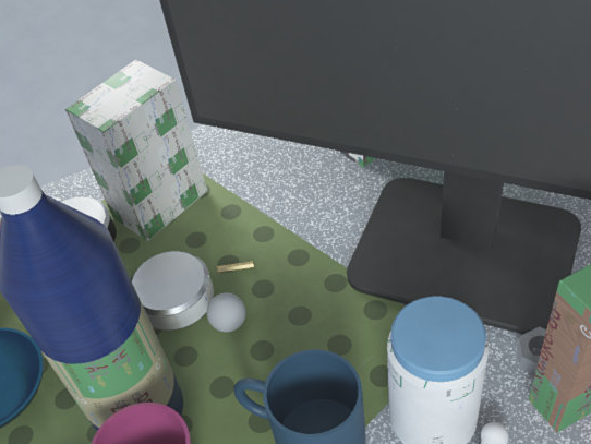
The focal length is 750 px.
What is the depth value of the bulb at (491,443)?
(a) 63.9cm (b) 33.1cm
a
Estimate the distance from the camera to the spot at pixel (441,248).
(a) 15.4cm (b) 46.3cm (c) 26.7cm (d) 80.1cm
d
Which is nearest the camera out of the spot at pixel (293,357) and the spot at pixel (156,230)?
(a) the spot at pixel (156,230) (b) the spot at pixel (293,357)
b
Can you tell if the spot at pixel (448,120) is more than 30cm away from the camera?
(a) No (b) Yes
b
Which is the far one, the spot at pixel (79,168) or the spot at pixel (61,45)?
(a) the spot at pixel (79,168) (b) the spot at pixel (61,45)
b
Looking at this photo, what's the depth of the spot at pixel (99,179)?
(a) 41.5cm (b) 84.2cm
b
Could you tell me how far apart the bulb at (491,443) and the spot at pixel (61,45) really are?
(a) 248.2cm (b) 132.3cm
a
